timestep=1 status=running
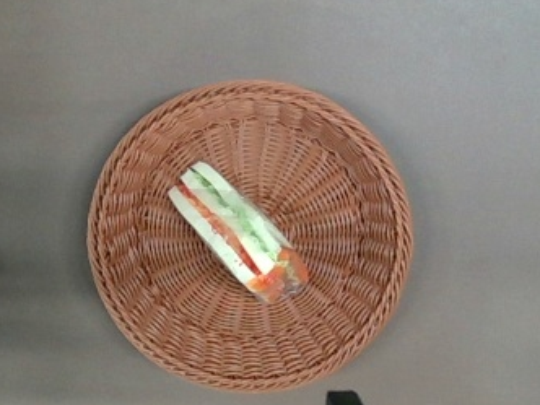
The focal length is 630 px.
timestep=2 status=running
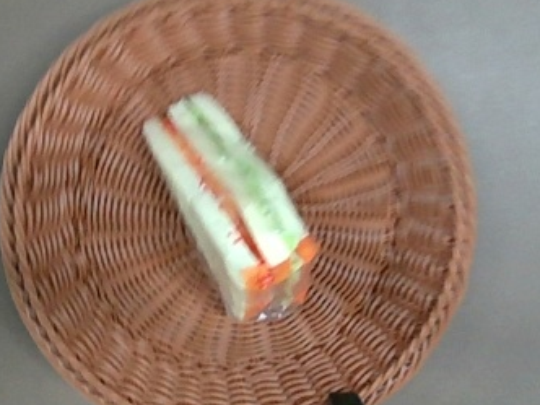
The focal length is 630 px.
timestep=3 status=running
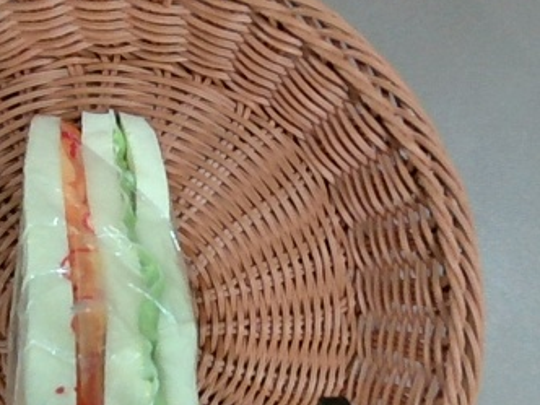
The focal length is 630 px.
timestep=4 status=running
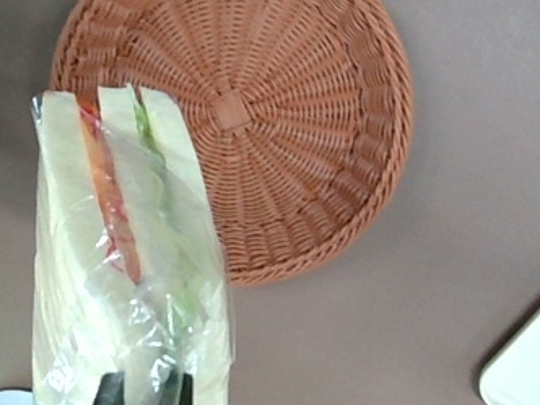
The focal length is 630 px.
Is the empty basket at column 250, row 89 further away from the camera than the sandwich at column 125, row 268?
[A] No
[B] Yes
[B]
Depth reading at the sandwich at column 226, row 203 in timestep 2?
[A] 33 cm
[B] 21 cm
[A]
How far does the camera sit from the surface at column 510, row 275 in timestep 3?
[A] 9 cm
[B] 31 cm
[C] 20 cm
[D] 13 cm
[B]
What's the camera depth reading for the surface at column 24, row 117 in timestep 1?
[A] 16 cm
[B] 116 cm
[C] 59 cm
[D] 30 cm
[C]
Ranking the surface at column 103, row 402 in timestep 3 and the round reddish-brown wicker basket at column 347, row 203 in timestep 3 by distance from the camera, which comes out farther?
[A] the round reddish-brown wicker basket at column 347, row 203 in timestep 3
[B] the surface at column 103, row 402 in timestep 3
[A]
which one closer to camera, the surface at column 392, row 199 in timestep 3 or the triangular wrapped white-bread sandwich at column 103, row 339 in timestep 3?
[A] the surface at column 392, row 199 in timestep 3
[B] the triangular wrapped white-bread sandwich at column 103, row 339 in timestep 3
[B]
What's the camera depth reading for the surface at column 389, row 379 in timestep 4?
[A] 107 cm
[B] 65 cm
[B]
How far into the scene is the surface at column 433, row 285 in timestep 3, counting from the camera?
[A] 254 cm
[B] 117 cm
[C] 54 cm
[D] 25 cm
[D]
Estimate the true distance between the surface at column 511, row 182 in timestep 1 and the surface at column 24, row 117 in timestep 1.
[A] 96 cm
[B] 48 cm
[B]
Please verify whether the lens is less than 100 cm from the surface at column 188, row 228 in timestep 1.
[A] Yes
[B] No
[A]
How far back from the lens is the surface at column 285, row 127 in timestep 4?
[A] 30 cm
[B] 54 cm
[B]
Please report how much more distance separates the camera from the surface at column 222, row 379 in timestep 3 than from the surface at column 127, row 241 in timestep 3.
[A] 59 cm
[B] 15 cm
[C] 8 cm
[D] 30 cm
[C]
